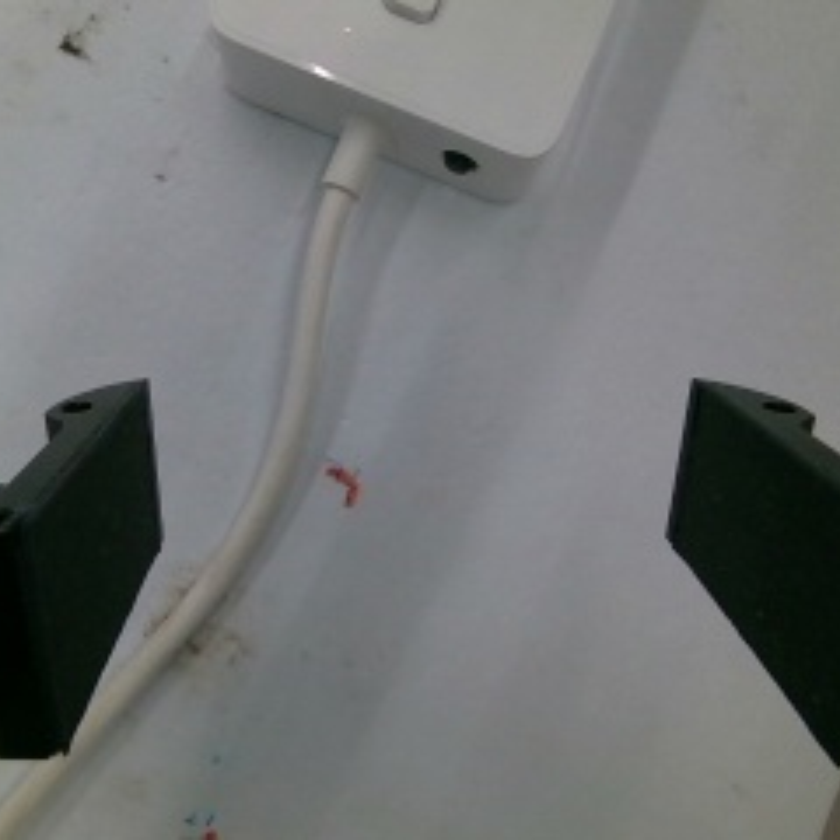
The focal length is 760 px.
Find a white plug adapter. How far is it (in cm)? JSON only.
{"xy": [460, 71], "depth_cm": 17.1}
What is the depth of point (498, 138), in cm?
17.0
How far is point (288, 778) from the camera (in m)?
0.19
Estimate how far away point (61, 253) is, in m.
0.20
